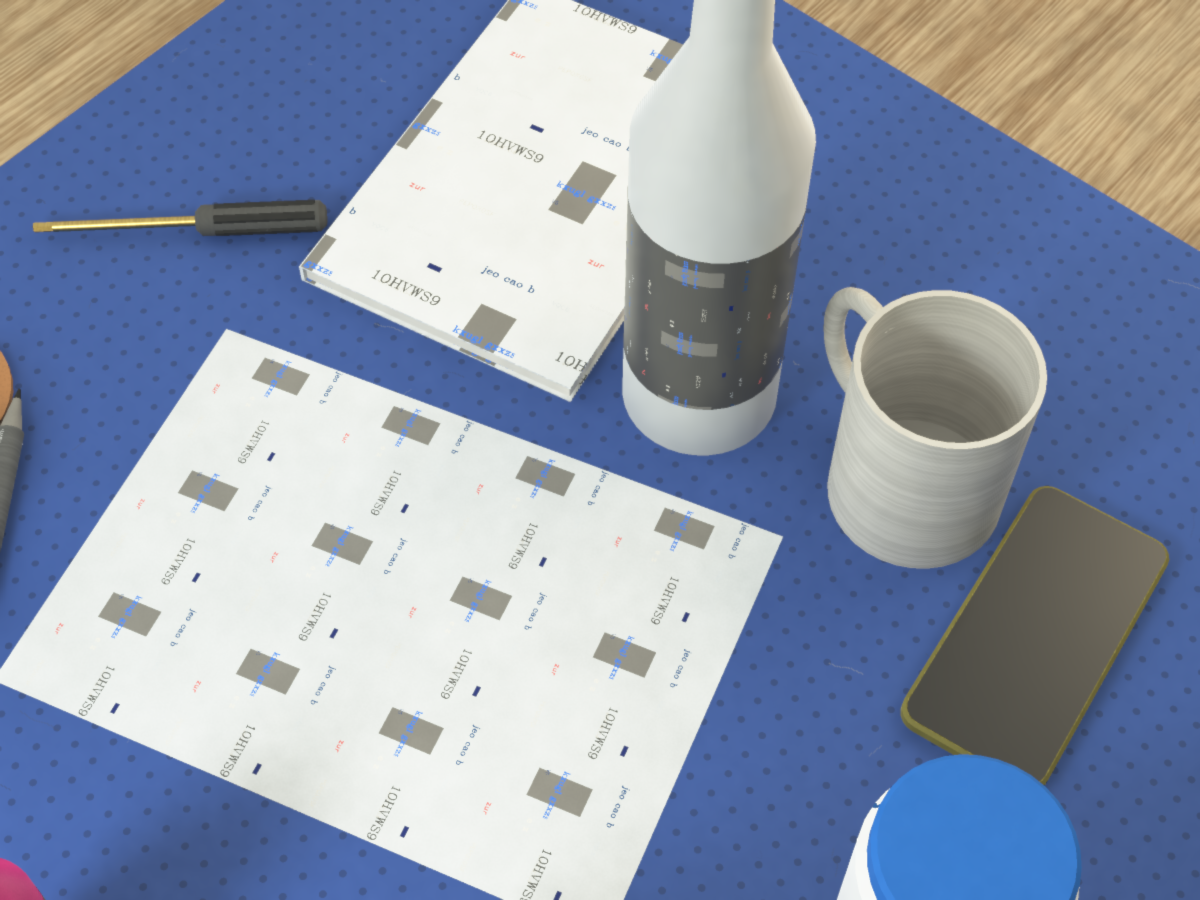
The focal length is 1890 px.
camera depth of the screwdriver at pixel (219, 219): 962 millimeters
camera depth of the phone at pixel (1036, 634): 848 millimeters
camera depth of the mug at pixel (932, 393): 892 millimeters
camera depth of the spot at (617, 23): 1041 millimeters
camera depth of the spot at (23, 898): 677 millimeters
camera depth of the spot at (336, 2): 1065 millimeters
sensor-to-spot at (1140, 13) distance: 2121 millimeters
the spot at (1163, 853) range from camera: 802 millimeters
